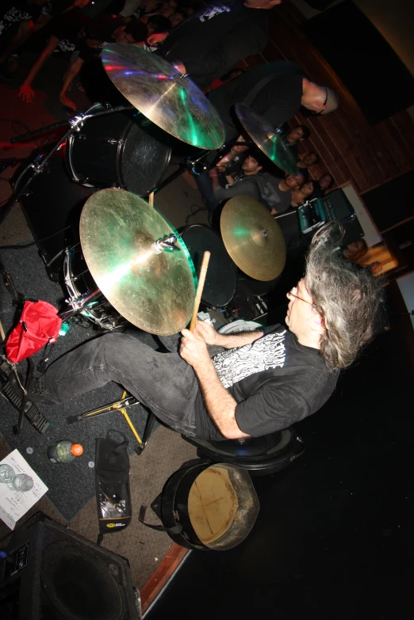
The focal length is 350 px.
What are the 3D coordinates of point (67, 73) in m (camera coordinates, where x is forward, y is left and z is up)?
(3.23, 1.28, 2.16)

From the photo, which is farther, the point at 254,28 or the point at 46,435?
the point at 254,28

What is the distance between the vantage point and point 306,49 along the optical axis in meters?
4.65

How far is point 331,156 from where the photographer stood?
15.6 ft

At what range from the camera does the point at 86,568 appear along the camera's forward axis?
1685 mm

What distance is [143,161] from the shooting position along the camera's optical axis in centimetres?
207

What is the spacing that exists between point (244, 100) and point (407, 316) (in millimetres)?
2568

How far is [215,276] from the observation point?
103 inches

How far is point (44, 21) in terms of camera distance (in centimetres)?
293

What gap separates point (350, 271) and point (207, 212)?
2.72m

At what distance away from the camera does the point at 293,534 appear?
2406 mm

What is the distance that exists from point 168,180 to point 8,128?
1.37 meters

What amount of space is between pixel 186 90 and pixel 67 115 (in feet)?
5.97

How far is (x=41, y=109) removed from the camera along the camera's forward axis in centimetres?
307

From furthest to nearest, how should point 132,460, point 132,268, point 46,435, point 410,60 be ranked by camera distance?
point 410,60 → point 132,460 → point 46,435 → point 132,268

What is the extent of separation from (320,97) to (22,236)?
2759 millimetres

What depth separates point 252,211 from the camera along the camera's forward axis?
293 centimetres

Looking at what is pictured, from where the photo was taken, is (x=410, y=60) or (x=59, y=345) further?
(x=410, y=60)

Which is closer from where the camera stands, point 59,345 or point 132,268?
point 132,268

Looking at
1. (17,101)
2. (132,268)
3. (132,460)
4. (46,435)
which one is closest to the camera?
(132,268)

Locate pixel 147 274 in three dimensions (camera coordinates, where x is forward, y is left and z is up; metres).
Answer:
(1.45, 0.24, 0.15)

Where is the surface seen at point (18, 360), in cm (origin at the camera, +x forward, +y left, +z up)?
(169, 90, -24)

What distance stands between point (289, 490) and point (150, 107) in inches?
105
